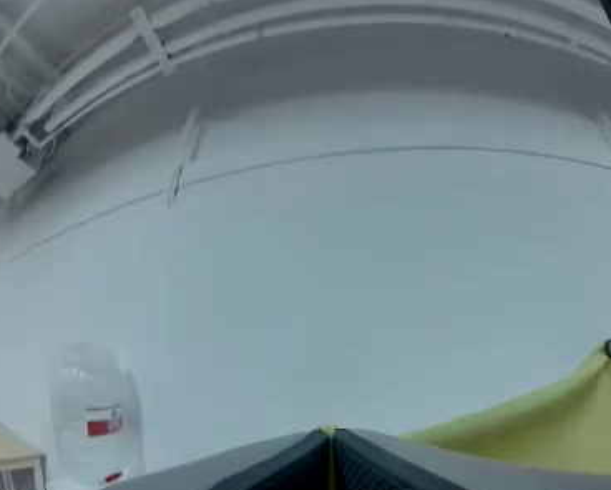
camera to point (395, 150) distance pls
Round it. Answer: 102 centimetres.
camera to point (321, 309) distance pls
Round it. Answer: 77 centimetres.
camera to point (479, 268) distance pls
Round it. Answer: 73 centimetres.
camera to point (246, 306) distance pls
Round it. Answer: 83 centimetres.
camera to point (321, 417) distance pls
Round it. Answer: 61 centimetres.
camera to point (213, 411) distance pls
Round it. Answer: 68 centimetres.
